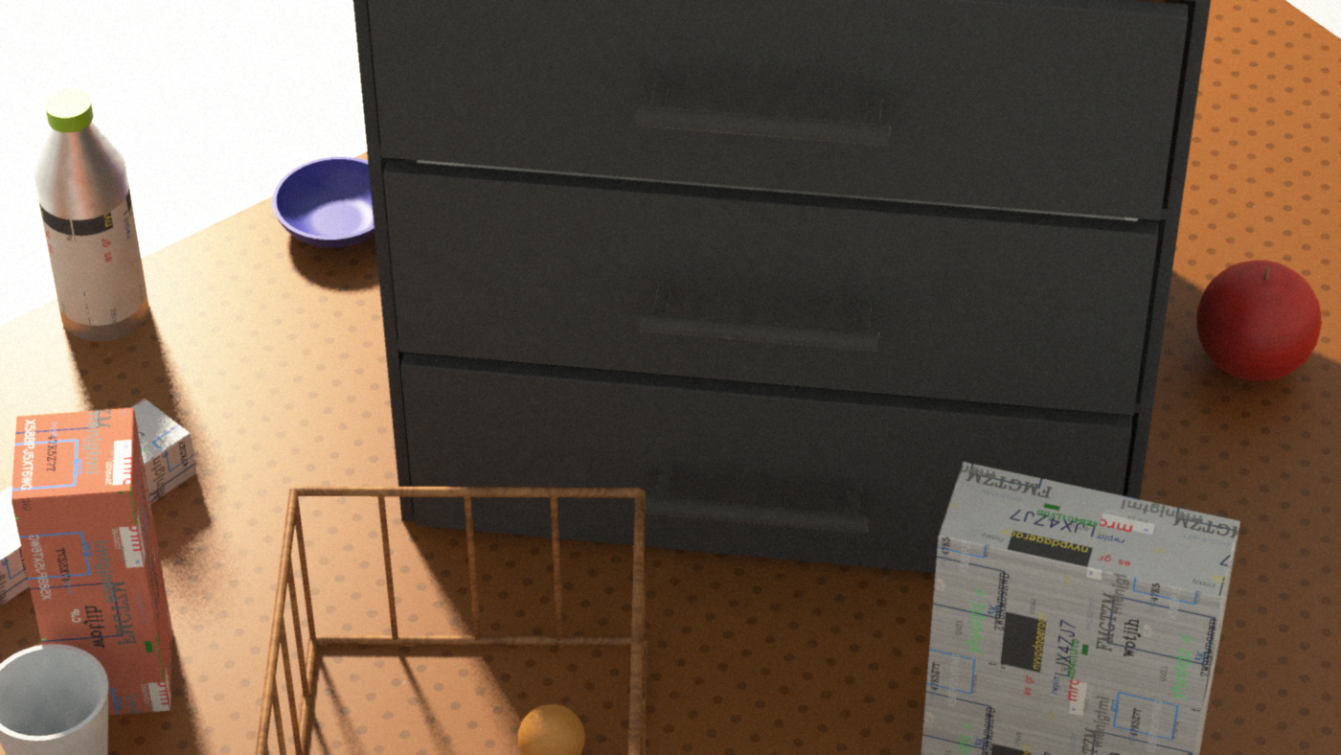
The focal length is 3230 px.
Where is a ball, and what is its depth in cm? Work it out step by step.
Position in the image: (551, 732)
Endpoints: (519, 729), (583, 729)
Size in the image = 583 - 519 = 64 px
Real size ≈ 3.8 cm
Depth = focal length * real size / size in the image = 3230 * 3.8 / 64 = 191.8 cm
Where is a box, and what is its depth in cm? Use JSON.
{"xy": [95, 549], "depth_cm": 185.9}
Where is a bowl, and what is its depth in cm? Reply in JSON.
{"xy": [327, 202], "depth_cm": 228.7}
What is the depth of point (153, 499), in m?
2.087
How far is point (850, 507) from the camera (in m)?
1.967
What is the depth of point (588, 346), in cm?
192.7
